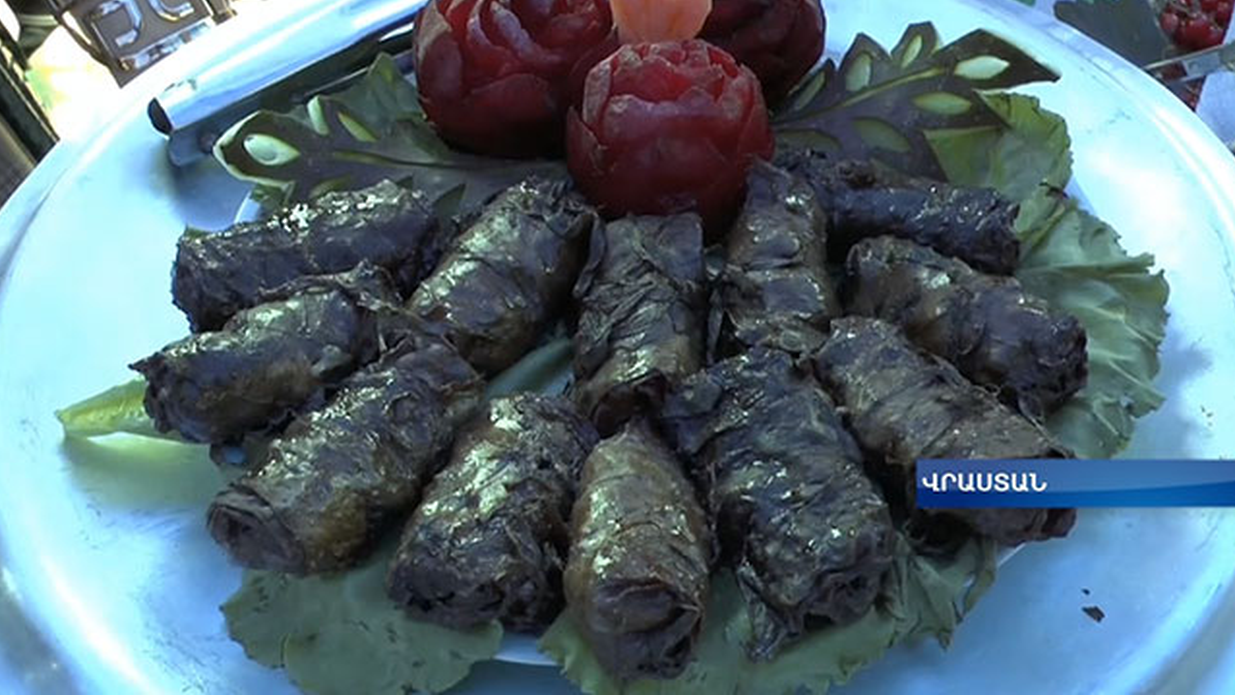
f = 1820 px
The dolma roll near <781, 496> has a width of 0.038 m.
